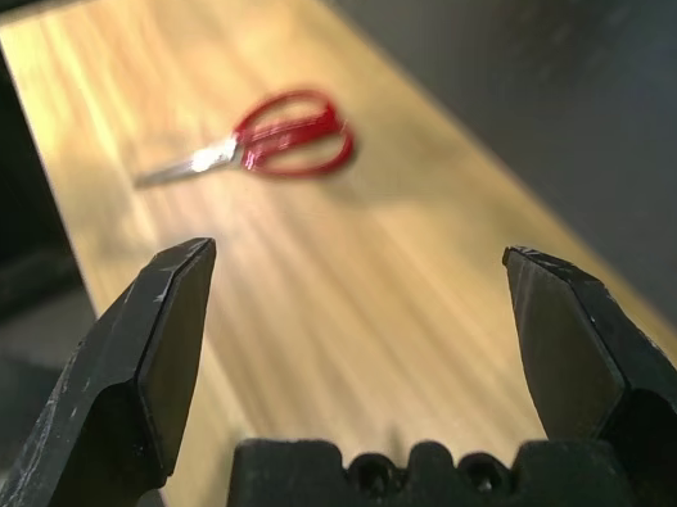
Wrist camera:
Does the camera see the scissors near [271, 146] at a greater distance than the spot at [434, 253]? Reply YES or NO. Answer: YES.
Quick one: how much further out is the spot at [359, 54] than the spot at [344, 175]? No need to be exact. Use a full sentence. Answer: The spot at [359, 54] is more remote from the camera than the spot at [344, 175] by 70 mm.
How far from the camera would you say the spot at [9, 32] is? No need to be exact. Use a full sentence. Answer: Measured from the camera, the spot at [9, 32] is 452 mm away.
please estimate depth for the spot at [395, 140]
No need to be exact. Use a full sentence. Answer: The range from the camera to the spot at [395, 140] is 375 mm.
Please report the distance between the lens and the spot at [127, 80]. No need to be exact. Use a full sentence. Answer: The spot at [127, 80] has a depth from the camera of 413 mm.
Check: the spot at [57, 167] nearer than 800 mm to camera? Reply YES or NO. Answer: YES.
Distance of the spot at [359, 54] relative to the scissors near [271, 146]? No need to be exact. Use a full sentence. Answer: A straight line from the scissors near [271, 146] to the spot at [359, 54] would be 127 mm long.
